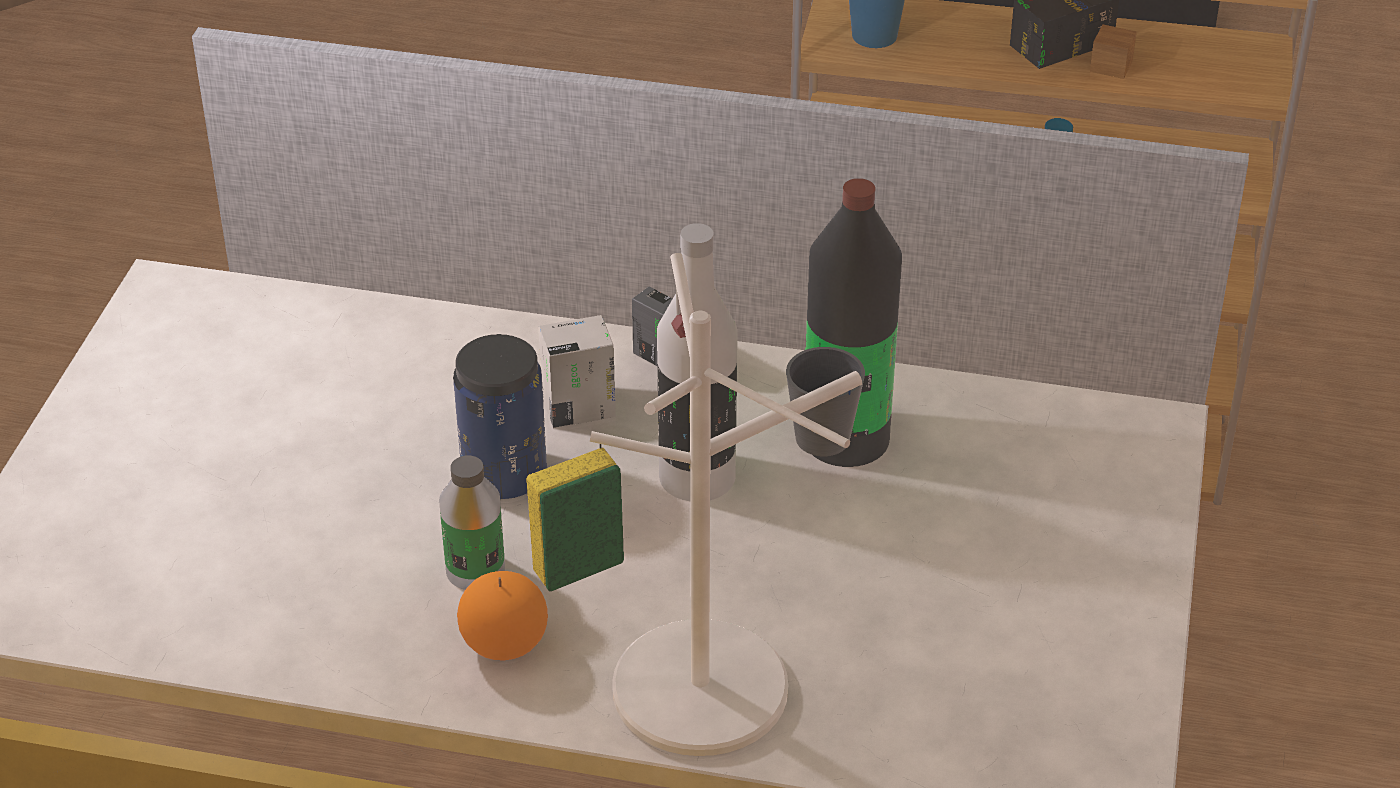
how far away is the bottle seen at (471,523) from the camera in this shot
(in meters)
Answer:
2.25
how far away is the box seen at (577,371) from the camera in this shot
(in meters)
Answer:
2.44
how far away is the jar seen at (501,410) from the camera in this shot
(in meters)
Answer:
2.32
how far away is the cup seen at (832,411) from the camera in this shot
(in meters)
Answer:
2.08
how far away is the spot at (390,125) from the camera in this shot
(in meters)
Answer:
2.81
